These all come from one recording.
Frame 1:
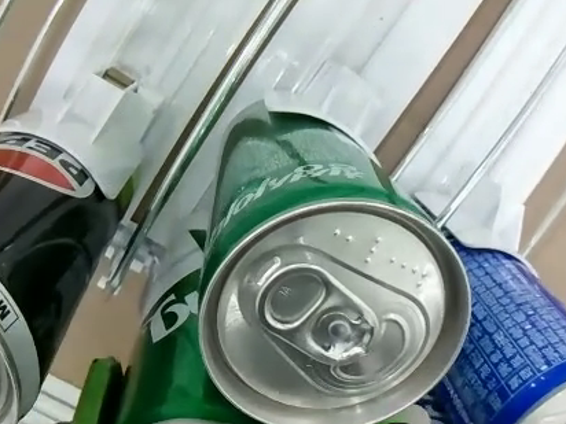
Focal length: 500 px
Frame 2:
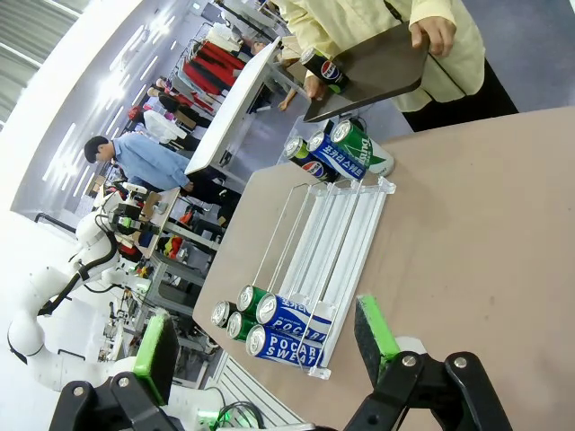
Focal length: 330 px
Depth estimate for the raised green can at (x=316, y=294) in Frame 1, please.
86 mm
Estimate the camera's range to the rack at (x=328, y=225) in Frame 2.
703 mm
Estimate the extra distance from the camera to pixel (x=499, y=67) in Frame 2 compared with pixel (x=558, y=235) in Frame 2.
1193 mm
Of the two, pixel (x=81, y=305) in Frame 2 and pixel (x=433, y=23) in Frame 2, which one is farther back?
pixel (x=81, y=305) in Frame 2
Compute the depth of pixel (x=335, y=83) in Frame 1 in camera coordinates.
201 mm
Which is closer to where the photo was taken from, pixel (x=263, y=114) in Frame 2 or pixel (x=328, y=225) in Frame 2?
pixel (x=328, y=225) in Frame 2
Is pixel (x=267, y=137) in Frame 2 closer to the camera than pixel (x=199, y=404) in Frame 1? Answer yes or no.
no
